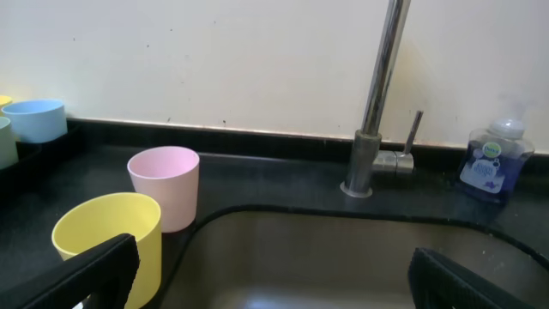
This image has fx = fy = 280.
Is the pink cup's width bigger than 5 cm? Answer: yes
Judging from the image, how far is the blue soap bottle at pixel [489, 163] from the pink cup at pixel [165, 185]? Use a full sentence. Answer: The segment joining the blue soap bottle and the pink cup has a length of 46.3 cm.
The pink cup and the blue soap bottle: which of them is farther from the lens? Use a full sentence. Answer: Of the two, the pink cup and the blue soap bottle, the farther is the blue soap bottle.
From the camera, how far is the faucet? Tell me briefly. Answer: The faucet lies at roughly 38.2 cm from the camera.
How long do you think the pink cup is? Use a full sentence. Answer: Measured along its longest side, the pink cup is about 10.4 cm.
